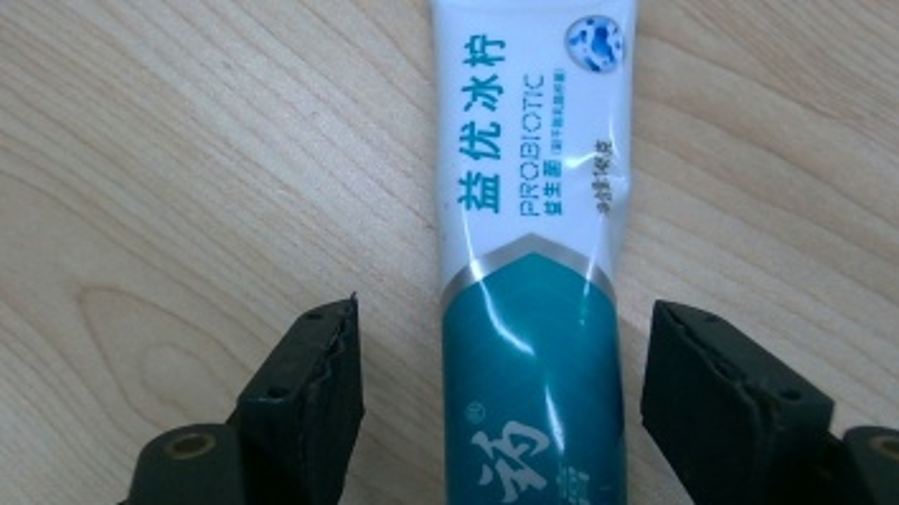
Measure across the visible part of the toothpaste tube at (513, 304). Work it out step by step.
Actual span ≈ 3.1 cm
Opposite edges: (445, 304), (615, 304)
Apparent span = 615 - 445 = 170 px
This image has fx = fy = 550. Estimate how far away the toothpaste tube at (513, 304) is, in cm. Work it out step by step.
Distance = focal length · actual span / apparent span = 550 · 3.1 / 170 = 10.0 cm
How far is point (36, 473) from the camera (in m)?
0.11
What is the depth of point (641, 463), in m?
0.11
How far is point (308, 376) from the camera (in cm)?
7.0
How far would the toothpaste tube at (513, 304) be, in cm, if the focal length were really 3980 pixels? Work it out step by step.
Distance = focal length · actual span / apparent span = 3980 · 3.1 / 170 = 72.6 cm
